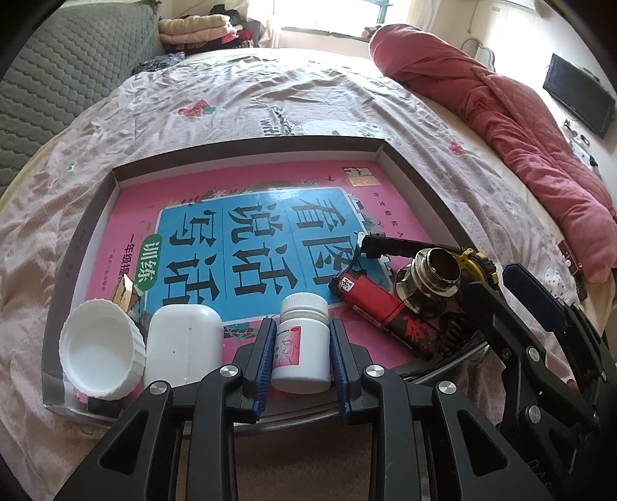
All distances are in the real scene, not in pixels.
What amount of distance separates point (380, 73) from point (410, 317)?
3.491 ft

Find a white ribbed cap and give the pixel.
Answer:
(102, 351)

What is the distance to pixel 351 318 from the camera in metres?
0.142

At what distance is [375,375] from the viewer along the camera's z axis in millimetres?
75

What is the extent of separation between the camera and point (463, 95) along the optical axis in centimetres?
53.1

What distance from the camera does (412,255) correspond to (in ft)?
0.507

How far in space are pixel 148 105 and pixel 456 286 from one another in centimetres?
59.0

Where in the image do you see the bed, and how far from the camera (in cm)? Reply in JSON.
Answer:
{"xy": [231, 96], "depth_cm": 35.8}

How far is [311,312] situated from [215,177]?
0.556 feet

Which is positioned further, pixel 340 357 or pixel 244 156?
pixel 244 156

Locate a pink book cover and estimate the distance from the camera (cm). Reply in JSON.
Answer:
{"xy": [247, 231], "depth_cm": 17.2}

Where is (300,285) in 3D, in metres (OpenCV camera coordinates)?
(-0.002, 0.014, 0.151)

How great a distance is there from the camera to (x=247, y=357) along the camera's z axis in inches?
3.55

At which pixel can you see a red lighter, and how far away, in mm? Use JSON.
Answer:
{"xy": [386, 312], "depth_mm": 133}

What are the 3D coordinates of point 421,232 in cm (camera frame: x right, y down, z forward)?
(10.3, -2.8, 19.3)

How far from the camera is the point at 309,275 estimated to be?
0.513ft

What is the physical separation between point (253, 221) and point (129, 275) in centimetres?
10.6

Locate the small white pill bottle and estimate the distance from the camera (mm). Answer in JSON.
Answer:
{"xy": [303, 343], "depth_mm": 100}

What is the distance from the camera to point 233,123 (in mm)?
300

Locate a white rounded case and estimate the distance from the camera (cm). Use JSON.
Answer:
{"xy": [185, 343], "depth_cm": 10.2}

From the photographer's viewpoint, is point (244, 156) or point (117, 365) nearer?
point (117, 365)

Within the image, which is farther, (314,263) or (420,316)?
(314,263)

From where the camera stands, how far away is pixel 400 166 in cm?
21.7
